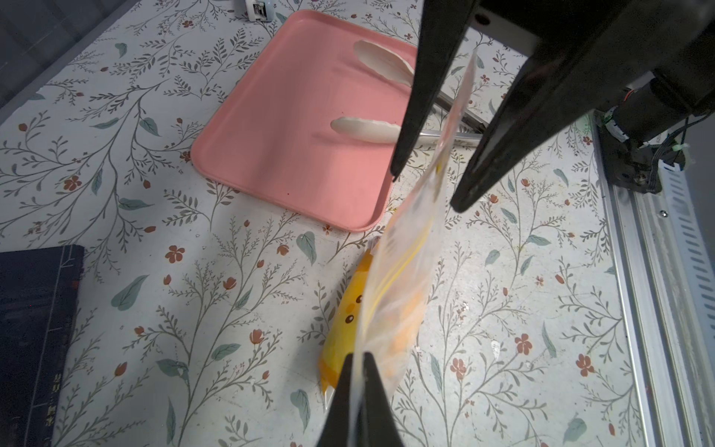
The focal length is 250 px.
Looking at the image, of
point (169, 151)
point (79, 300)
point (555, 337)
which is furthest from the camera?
point (169, 151)

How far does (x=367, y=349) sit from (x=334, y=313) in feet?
0.496

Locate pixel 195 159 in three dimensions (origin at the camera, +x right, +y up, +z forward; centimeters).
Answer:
(-17.5, 6.4, 26.9)

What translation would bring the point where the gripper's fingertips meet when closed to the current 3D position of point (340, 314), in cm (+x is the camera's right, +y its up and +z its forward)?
(-1.4, -2.1, 11.3)

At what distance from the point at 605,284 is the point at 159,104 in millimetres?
558

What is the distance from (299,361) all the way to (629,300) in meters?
0.362

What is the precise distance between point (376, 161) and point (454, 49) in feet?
0.733

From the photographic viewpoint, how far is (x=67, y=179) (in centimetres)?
25.4

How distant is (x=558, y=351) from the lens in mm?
249

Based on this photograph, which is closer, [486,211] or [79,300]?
[79,300]

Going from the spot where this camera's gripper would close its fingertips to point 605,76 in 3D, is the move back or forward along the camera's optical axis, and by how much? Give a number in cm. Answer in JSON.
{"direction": "back", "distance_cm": 2.8}

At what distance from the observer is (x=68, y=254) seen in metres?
0.220

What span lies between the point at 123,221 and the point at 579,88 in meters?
0.343

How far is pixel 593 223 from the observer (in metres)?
0.314

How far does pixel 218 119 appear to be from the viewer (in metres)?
0.295

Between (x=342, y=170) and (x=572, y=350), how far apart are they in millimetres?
296

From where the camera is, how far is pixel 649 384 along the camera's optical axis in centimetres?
24.7

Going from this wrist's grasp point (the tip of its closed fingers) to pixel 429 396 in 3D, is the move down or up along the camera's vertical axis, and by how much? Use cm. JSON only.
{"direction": "down", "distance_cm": 9.3}

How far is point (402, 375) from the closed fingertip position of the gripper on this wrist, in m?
0.156

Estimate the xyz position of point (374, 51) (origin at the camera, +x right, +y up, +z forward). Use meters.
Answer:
(0.023, 0.216, 0.337)

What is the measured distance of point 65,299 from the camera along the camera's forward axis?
0.208 m

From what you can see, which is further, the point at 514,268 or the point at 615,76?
the point at 514,268

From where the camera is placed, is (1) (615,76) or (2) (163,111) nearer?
(1) (615,76)

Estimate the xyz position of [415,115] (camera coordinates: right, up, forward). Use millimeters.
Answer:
(23, 39, 98)

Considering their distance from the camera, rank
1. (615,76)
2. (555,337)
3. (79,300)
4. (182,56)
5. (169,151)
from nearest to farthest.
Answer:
(615,76) → (79,300) → (555,337) → (169,151) → (182,56)

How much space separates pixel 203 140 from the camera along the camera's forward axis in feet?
0.926

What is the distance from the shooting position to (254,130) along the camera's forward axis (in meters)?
0.301
